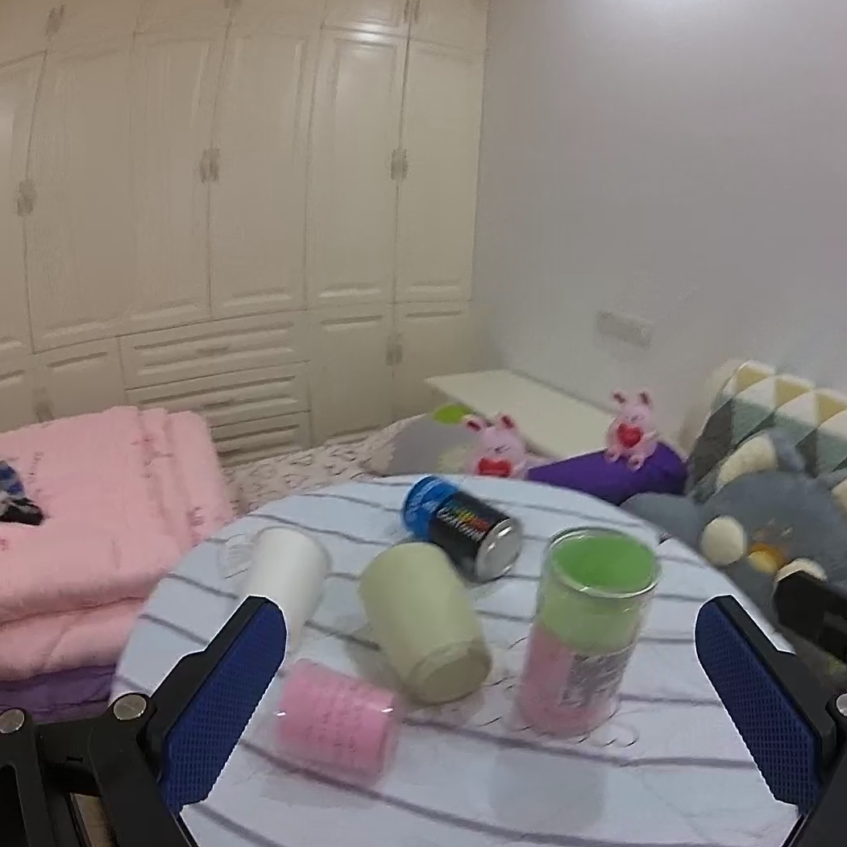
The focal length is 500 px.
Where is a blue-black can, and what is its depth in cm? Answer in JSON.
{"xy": [478, 536], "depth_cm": 43.0}
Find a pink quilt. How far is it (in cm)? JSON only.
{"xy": [142, 462], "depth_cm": 98.6}
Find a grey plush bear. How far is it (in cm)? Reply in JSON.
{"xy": [764, 521], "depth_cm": 80.8}
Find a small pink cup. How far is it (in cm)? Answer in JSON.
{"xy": [338, 721], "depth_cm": 24.0}
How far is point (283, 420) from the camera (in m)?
1.989
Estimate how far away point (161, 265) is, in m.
1.484
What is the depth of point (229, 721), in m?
0.079
